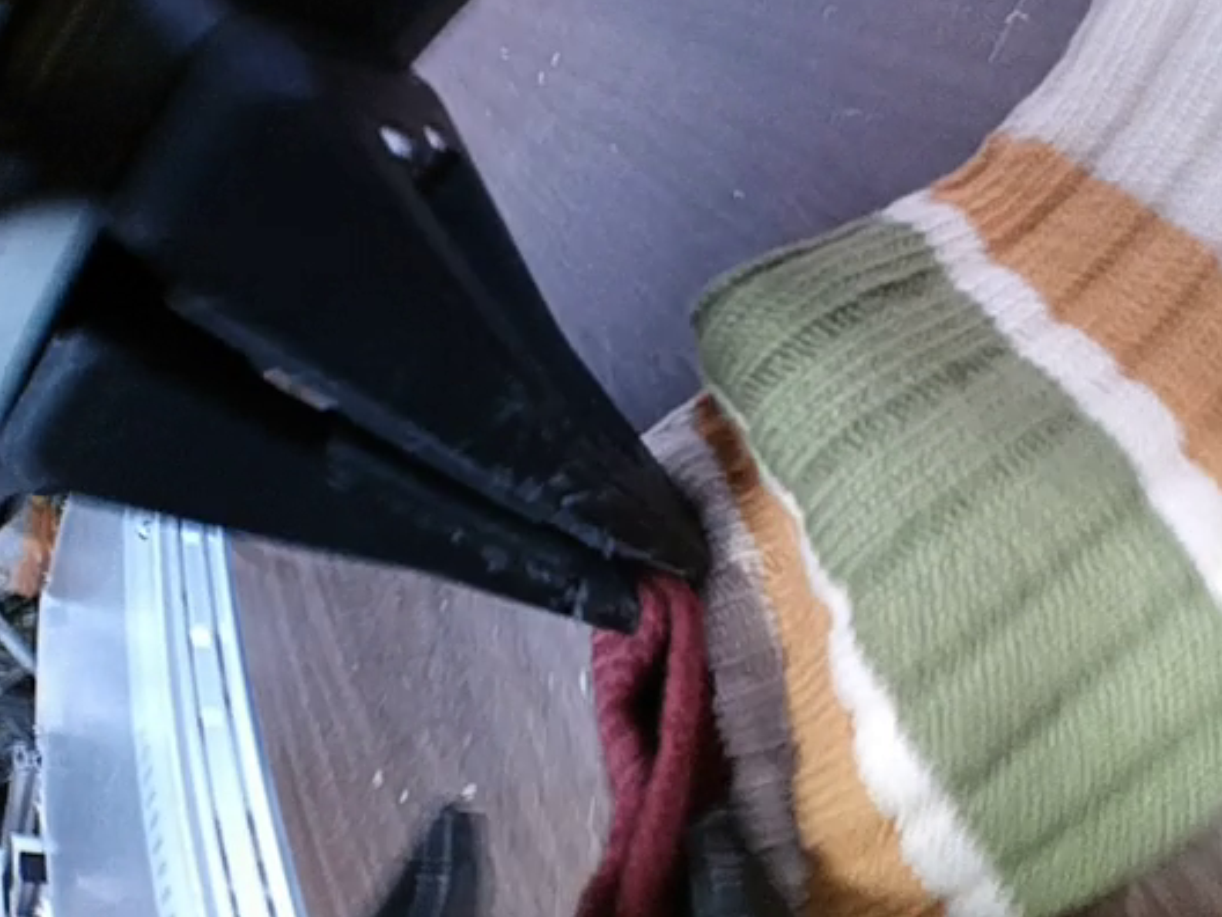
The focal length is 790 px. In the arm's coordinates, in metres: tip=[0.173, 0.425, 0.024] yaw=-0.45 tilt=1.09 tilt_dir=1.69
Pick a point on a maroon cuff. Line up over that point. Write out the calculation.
Maroon cuff: pixel (646, 769)
Going straight down, the gripper lands at: (657, 828)
Gap right in the image ≈ 0.011 m
Gap up in the image ≈ 0.009 m
Image right, in the arm's axes = (cos(yaw), sin(yaw)) = (cos(-0.45), sin(-0.45)) = (0.900, -0.435)
Image up, in the arm's axes = (-sin(yaw), cos(yaw)) = (0.435, 0.900)
Move = gap right × image right + gap up × image up = 0.011 × (0.900, -0.435) + 0.009 × (0.435, 0.900) = (0.014, 0.003) m
New position = tip + move = (0.173, 0.425) + (0.014, 0.003) = (0.187, 0.428) m
Length of the move = √(0.014² + 0.003²) = 0.014 m
Lined up already (within 0.02 m)? 0.014 < 0.02, so yes
